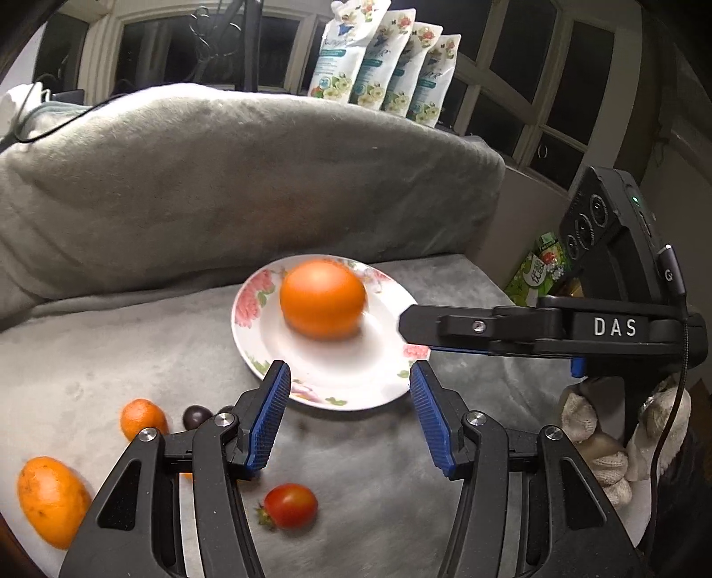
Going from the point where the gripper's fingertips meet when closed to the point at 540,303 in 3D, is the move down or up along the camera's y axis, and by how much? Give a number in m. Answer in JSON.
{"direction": "up", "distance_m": 0.032}

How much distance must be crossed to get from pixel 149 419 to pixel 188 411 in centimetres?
3.0

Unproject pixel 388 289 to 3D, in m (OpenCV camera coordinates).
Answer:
(0.040, -0.006, 0.292)

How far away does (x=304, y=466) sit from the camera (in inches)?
6.43

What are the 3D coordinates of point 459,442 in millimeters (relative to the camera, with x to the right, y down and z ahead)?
(32, 44, 68)

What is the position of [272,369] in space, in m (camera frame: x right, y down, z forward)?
(-0.033, 0.031, 0.110)

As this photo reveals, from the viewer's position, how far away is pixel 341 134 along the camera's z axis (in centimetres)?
22.7

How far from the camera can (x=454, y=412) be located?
0.080m

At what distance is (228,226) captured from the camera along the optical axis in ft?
0.743

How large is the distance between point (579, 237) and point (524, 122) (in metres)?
1.914

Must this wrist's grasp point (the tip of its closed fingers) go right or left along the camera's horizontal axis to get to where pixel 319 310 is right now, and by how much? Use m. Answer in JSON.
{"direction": "left", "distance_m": 0.024}

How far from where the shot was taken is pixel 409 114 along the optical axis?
17.31 inches

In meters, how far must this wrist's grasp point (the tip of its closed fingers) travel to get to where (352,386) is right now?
0.088

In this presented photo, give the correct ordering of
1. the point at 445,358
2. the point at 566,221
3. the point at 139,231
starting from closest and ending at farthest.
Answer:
the point at 566,221 < the point at 139,231 < the point at 445,358

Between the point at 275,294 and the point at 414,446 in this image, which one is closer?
the point at 414,446

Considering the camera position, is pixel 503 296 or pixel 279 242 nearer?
pixel 279 242

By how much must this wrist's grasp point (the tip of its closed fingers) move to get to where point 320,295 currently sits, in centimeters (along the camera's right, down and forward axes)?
(-2.3, -3.5, 8.1)

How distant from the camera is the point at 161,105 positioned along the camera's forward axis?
137mm

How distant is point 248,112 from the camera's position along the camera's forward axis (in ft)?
0.577

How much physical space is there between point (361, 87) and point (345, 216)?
0.276 meters

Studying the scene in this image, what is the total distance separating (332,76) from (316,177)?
24.6 centimetres

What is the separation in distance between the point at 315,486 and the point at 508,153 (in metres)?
2.032

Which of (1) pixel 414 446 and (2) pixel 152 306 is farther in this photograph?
(2) pixel 152 306

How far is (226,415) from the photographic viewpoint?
7.8 centimetres

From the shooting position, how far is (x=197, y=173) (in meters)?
0.179

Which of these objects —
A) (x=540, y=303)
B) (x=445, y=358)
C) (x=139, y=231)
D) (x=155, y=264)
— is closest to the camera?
(x=540, y=303)
